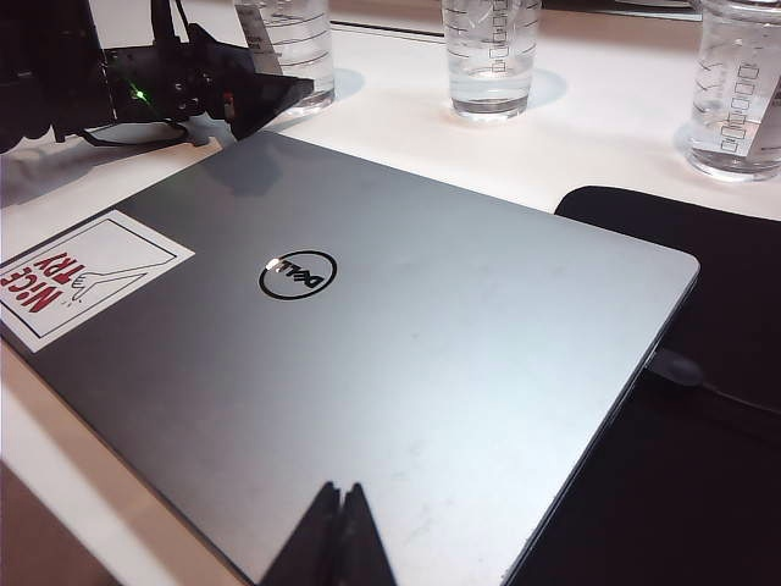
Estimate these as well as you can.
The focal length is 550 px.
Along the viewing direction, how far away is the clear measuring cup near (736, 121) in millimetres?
Its depth is about 331 mm.
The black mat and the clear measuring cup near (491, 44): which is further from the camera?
The more distant is the clear measuring cup.
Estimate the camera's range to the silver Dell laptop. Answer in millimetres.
Roughly 258 mm.
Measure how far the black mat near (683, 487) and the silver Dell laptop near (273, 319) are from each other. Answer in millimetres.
Close to 180 mm.
